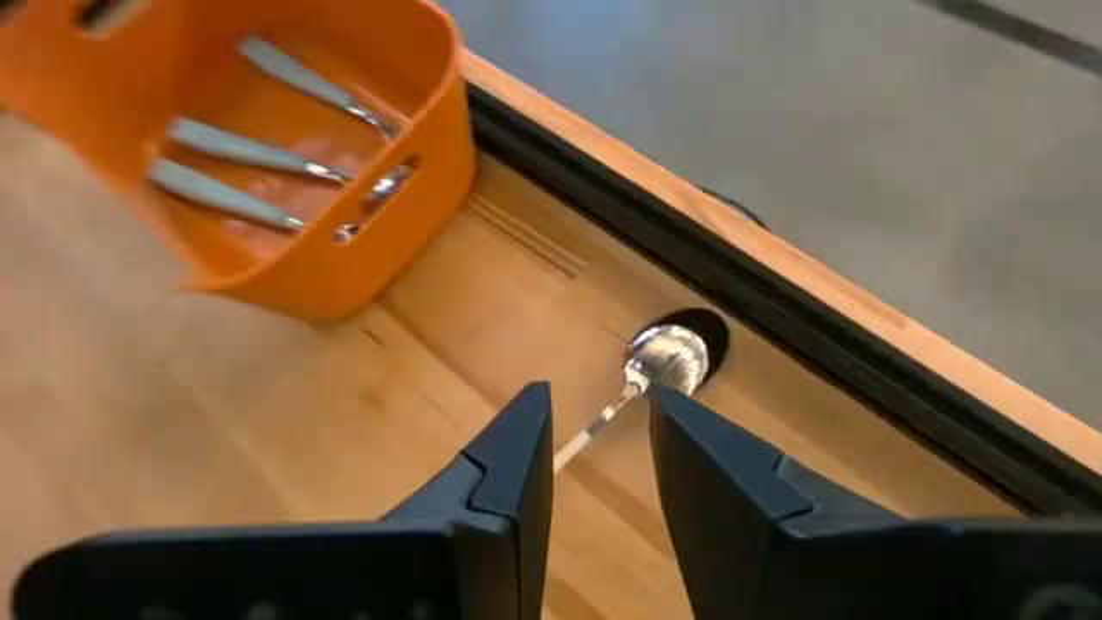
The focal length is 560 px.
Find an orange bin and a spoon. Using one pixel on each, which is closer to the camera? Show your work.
Orange bin: pixel (100, 83), depth ≈ 27.6 cm
Spoon: pixel (679, 347), depth ≈ 23.4 cm
Comparison: 23.4 < 27.6
Answer: spoon
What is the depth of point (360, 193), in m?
0.201
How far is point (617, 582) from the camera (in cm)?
21.1
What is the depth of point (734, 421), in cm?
22.6
